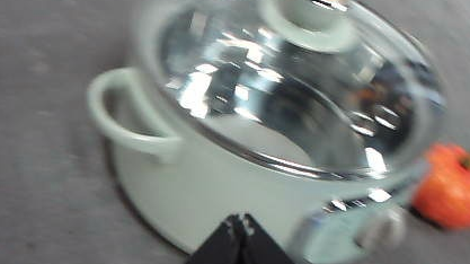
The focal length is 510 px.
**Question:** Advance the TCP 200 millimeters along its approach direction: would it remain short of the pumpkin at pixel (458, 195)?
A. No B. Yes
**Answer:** B.

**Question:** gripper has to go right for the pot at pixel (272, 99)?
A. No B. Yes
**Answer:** B.

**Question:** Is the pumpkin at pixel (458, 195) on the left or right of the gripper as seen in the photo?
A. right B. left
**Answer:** A.

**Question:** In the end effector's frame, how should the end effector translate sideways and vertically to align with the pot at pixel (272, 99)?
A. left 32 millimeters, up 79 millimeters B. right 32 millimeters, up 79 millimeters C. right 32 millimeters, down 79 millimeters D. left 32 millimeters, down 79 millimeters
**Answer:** C.

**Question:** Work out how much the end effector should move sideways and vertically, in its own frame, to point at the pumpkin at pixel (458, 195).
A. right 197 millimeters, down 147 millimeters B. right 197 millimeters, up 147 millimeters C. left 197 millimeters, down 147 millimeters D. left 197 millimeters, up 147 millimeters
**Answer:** A.

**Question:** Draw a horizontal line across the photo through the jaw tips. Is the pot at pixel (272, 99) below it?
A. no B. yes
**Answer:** A.

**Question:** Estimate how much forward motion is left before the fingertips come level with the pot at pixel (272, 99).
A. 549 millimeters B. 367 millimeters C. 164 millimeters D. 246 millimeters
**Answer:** B.

